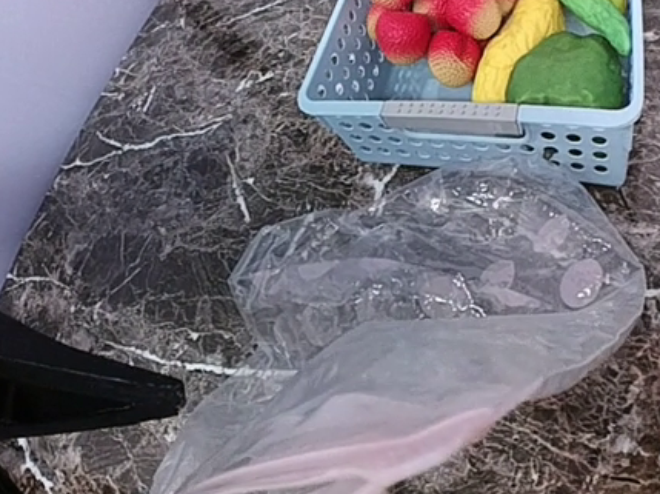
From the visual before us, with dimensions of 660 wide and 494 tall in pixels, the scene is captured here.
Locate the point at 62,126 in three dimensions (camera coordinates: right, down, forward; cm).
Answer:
(-37.6, -17.8, 67.1)

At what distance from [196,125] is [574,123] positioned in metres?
0.385

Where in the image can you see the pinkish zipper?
(403,447)

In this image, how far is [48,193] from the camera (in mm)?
619

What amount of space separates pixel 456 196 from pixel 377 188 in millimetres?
61

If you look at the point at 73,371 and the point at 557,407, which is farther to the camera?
the point at 557,407

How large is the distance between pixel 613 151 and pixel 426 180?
132 millimetres

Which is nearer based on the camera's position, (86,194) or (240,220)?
(240,220)

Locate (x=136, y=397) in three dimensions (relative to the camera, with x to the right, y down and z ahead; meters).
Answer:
(-0.051, 0.040, 0.128)

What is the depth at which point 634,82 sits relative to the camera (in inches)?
9.10

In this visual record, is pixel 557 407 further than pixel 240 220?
No

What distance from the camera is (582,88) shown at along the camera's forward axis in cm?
25.9

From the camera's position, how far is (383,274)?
1.126ft

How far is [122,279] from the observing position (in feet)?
1.544

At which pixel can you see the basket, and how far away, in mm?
(474, 117), 267 mm

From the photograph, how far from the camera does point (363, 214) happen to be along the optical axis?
37.6 centimetres

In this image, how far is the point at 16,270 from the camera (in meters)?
0.582

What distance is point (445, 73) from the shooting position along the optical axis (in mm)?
340

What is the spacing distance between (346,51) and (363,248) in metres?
0.143

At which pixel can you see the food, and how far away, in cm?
[482,0], 30.5 cm
